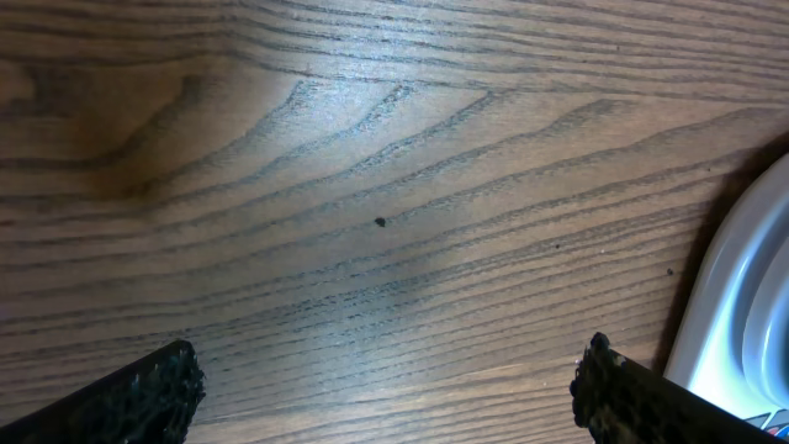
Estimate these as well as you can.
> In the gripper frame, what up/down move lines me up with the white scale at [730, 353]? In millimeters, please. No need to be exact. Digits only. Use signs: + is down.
75
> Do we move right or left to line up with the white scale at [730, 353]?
right
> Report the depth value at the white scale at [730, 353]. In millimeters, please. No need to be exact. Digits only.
200
